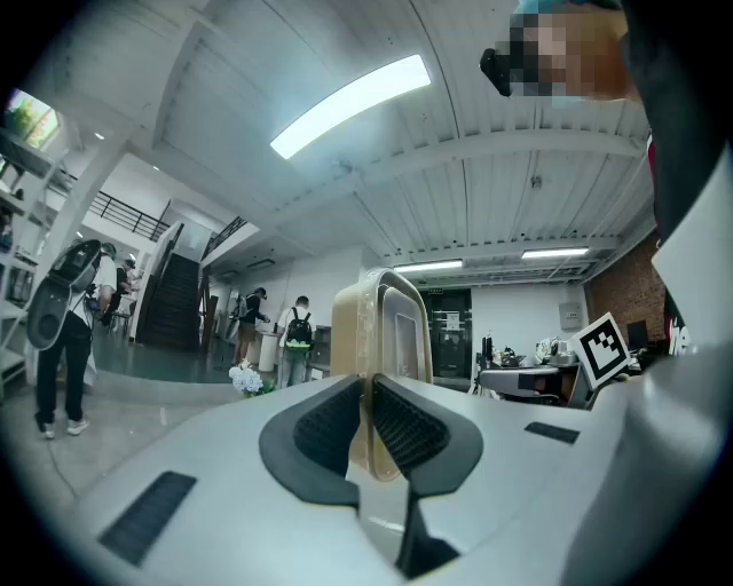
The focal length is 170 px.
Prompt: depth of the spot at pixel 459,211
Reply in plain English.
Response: Maybe 2.24m.

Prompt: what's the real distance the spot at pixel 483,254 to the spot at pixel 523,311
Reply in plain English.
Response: Best guess: 2.59m.

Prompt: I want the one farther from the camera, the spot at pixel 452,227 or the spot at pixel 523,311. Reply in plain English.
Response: The spot at pixel 523,311, by depth.

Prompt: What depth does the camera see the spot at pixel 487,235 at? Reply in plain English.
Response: Maybe 2.64m.

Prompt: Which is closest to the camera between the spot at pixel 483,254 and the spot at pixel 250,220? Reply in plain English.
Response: The nearer one is the spot at pixel 250,220.

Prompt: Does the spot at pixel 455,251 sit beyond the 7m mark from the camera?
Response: No.

